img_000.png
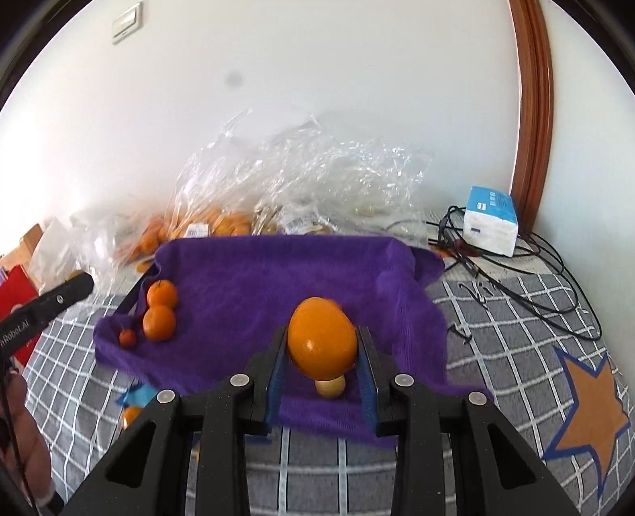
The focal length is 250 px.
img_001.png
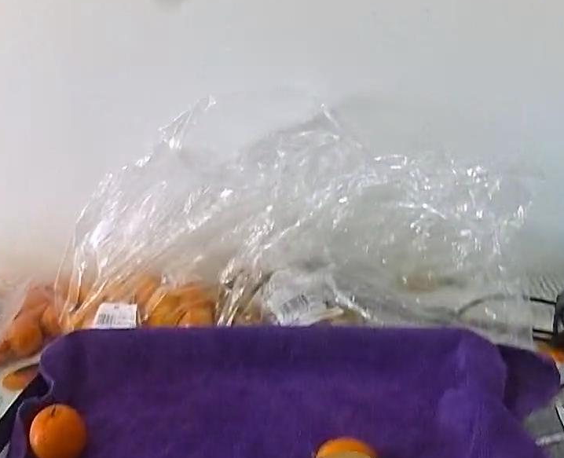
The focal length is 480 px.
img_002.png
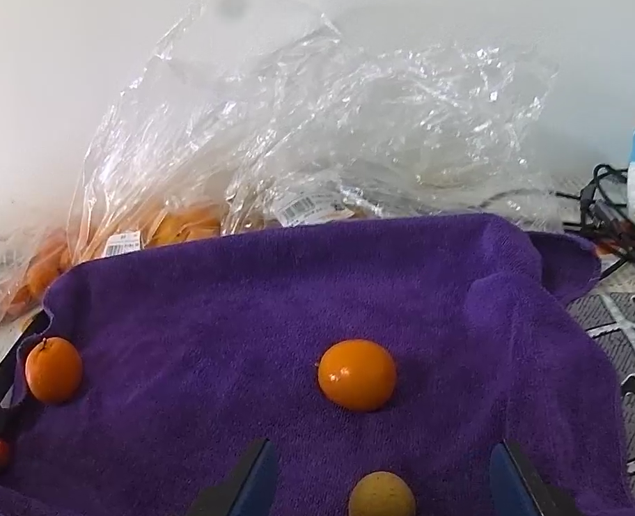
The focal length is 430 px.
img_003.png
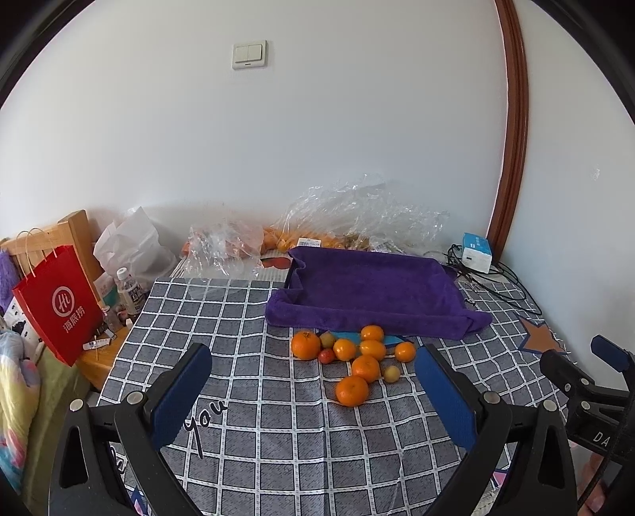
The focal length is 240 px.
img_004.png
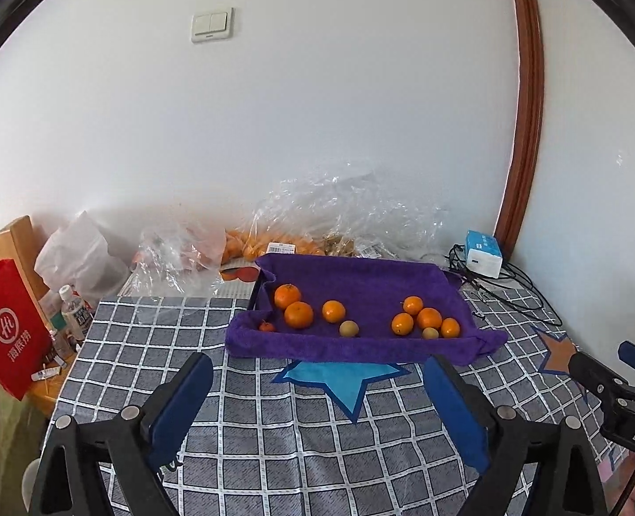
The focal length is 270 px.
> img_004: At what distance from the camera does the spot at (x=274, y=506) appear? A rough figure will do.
16 cm
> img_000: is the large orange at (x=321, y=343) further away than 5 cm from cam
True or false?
true
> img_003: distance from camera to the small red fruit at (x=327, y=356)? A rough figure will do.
33 cm
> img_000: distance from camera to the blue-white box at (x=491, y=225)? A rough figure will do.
29 cm
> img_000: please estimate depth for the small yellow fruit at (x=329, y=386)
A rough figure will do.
16 cm
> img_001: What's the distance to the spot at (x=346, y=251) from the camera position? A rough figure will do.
41 cm
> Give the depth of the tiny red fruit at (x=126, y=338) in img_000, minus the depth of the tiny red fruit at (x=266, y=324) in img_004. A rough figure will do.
-15 cm
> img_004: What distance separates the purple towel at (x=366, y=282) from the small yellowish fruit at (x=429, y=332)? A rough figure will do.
17 cm
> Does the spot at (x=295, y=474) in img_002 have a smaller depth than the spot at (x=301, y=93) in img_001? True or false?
true
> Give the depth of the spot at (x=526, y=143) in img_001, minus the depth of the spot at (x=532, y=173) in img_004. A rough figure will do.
-12 cm
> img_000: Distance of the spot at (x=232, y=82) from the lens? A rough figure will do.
33 cm
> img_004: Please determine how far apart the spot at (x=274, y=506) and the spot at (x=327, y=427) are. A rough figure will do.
11 cm
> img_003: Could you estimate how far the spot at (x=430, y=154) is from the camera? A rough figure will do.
56 cm
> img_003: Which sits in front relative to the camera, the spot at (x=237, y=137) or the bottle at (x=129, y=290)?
the bottle at (x=129, y=290)
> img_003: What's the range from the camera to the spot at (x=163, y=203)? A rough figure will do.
61 cm
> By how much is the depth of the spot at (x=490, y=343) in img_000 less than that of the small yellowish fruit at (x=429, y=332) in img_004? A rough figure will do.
17 cm
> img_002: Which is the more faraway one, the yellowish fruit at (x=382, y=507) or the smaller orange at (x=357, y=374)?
the smaller orange
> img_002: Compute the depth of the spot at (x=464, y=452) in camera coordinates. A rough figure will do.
15 cm
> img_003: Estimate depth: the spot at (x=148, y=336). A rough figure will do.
34 cm
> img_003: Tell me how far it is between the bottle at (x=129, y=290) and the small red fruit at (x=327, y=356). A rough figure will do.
47 cm
